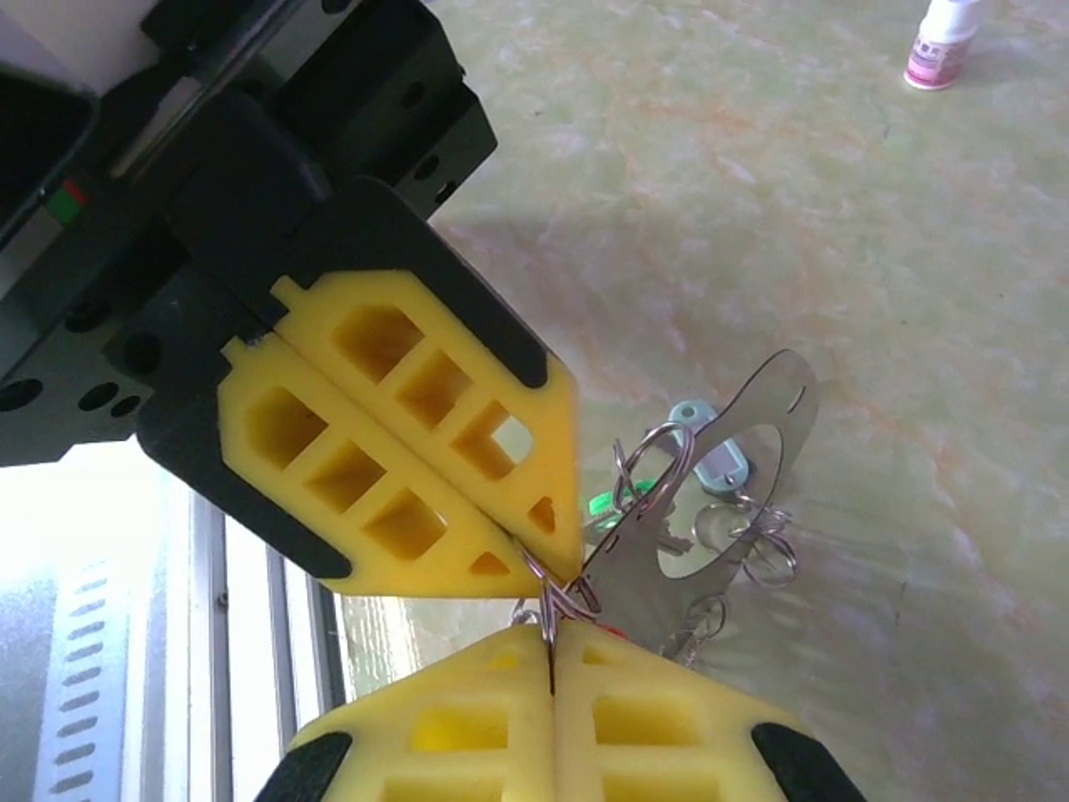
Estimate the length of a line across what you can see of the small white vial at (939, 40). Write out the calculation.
Physical size ≈ 2.8 cm
Edges: (919, 33), (966, 50)
Apparent size = √((966 − 919)² + (50 − 33)²) = 50 px
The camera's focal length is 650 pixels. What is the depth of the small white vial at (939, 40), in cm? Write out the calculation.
Distance from the camera = focal length × physical size ÷ apparent size = 650 × 2.8 ÷ 50 = 36.4 cm
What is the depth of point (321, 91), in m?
0.107
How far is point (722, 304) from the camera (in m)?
0.334
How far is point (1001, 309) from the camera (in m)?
0.305
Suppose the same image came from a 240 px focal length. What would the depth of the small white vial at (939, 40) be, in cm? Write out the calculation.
Distance from the camera = focal length × physical size ÷ apparent size = 240 × 2.8 ÷ 50 = 13.4 cm
